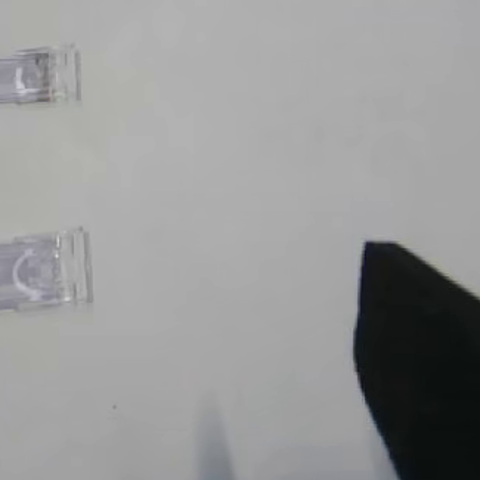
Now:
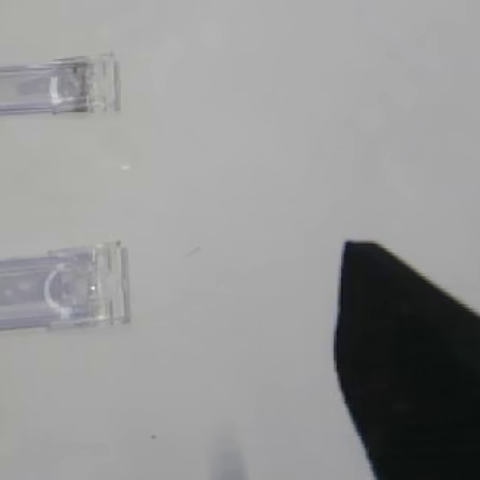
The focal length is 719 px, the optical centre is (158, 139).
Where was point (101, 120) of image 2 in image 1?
[63, 110]
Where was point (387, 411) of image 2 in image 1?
on the gripper
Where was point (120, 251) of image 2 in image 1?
[82, 236]
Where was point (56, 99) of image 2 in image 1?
[21, 90]
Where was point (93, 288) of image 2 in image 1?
[58, 271]
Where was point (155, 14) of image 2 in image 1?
[114, 3]
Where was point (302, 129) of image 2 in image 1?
[253, 115]
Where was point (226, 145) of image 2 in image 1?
[182, 132]
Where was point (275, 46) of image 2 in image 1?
[229, 35]
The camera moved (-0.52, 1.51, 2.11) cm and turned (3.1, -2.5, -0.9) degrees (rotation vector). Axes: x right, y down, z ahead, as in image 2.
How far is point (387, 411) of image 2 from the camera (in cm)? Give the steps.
In image 1: it moves with the camera, so can't triangulate
Depth ≈ 10.0 cm
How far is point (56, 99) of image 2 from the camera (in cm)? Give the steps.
In image 1: (21, 90)
Lens distortion: small
With the camera's turn undone = (21, 90) rotated by (-3.1, 2.5, 0.9) degrees = (54, 127)
Parallax in y = 127 - 99 = 28 px
Pixels from centre = 127 - 139 = -12 px
Depth = (focal length × move down - pixels from centre × move ahead) / parallax = (719 × 1.51 - (-12) × 2.11) / 28 = (1085.69 - (-25.32)) / 28 = 1111.01 / 28 = 39.7 cm
